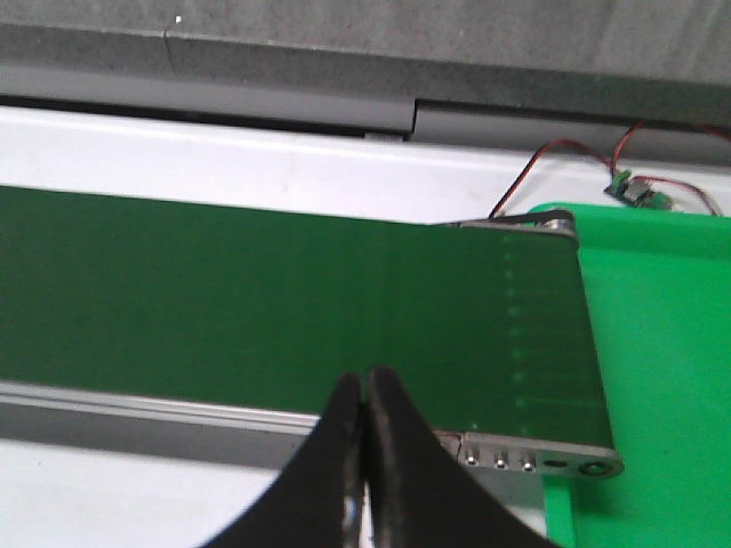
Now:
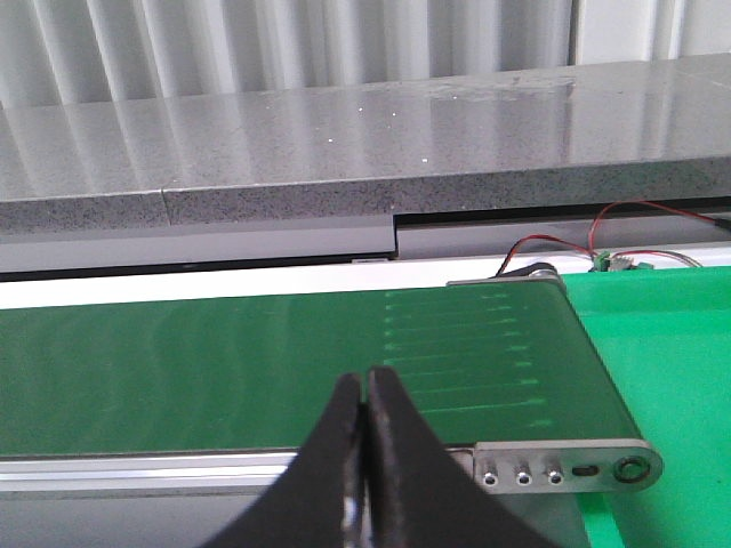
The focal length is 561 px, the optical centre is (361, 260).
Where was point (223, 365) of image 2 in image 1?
[234, 297]
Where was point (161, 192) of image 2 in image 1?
[163, 36]
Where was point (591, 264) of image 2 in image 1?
[609, 180]
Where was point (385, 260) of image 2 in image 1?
[400, 140]
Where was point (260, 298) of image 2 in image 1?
[272, 211]
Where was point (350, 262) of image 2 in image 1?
[362, 136]
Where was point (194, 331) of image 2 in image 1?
[205, 246]
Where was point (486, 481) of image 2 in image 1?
[468, 462]
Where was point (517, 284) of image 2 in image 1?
[531, 238]
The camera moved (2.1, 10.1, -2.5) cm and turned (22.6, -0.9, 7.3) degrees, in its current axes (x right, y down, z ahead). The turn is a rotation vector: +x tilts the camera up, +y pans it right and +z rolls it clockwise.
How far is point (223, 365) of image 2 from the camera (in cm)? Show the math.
Same point in image 1: (234, 297)
Lens distortion: small
With the camera's turn undone = (234, 297) rotated by (-22.6, 0.9, -7.3) degrees = (250, 555)
Parallax in y = 555 - 365 = 190 px
Pixels from centre = 555 - 260 = 295 px
Depth = (focal length * move down - pixels from centre * move ahead) / parallax = (561 * 10.1 - 295 * (-2.5)) / 190 = (5666.1 - (-737.5)) / 190 = 6403.6 / 190 = 33.7 cm
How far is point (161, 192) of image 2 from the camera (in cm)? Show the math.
Same point in image 1: (163, 36)
Lens distortion: small
With the camera's turn undone = (163, 36) rotated by (-22.6, 0.9, -7.3) degrees = (174, 292)
Parallax in y = 292 - 192 = 100 px
Pixels from centre = 292 - 260 = 32 px
Depth = (focal length * move down - pixels from centre * move ahead) / parallax = (561 * 10.1 - 32 * (-2.5)) / 100 = (5666.1 - (-80)) / 100 = 5746.1 / 100 = 57.5 cm
